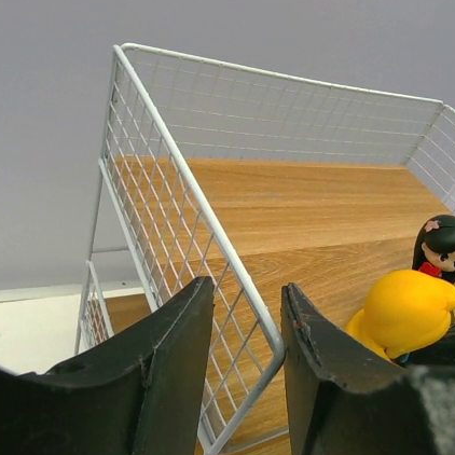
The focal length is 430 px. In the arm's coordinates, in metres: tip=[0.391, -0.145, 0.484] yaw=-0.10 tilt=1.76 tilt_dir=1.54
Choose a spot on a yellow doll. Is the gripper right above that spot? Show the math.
Yellow doll: at (407, 316)
Spot straight below the gripper: (203, 372)
Offset right in the image ≈ 0.080 m
Offset up in the image ≈ 0.022 m
Image right, in the arm's axes = (cos(yaw), sin(yaw)) = (cos(-0.10), sin(-0.10)) = (0.995, -0.100)
Image up, in the arm's axes = (-sin(yaw), cos(yaw)) = (0.100, 0.995)
Move = offset right · image right + offset up · image up = 0.080 · (0.995, -0.100) + 0.022 · (0.100, 0.995) = (0.082, 0.014) m
New position = tip + move = (0.391, -0.145) + (0.082, 0.014) = (0.473, -0.131) m
Distance to move = √(0.082² + 0.014²) = 0.083 m
Lined up (within 0.02 m)? 0.083 ≥ 0.02, so no
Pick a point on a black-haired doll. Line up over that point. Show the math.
Black-haired doll: at (445, 249)
Spot straight below the gripper: (203, 372)
Offset right in the image ≈ 0.121 m
Offset up in the image ≈ 0.080 m
Image right, in the arm's axes = (cos(yaw), sin(yaw)) = (cos(-0.10), sin(-0.10)) = (0.995, -0.100)
Image up, in the arm's axes = (-sin(yaw), cos(yaw)) = (0.100, 0.995)
Move = offset right · image right + offset up · image up = 0.121 · (0.995, -0.100) + 0.080 · (0.100, 0.995) = (0.128, 0.068) m
New position = tip + move = (0.391, -0.145) + (0.128, 0.068) = (0.519, -0.077) m
Distance to move = √(0.128² + 0.068²) = 0.145 m
Already lined up (within 0.02 m)? 0.145 ≥ 0.02, so no
